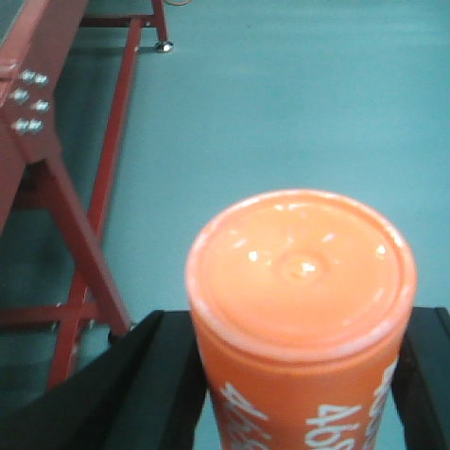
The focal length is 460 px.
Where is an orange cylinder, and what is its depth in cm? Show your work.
Pixel: (301, 313)
Endpoints: (192, 321), (408, 321)
Apparent span = 408 - 192 = 216 px
True span: about 4.8 cm
Distance from the camera = focal length * true span / apparent span = 460 * 4.8 / 216 = 10.2 cm
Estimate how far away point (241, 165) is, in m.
1.605
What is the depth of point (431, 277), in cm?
136.8
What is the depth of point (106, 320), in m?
1.078
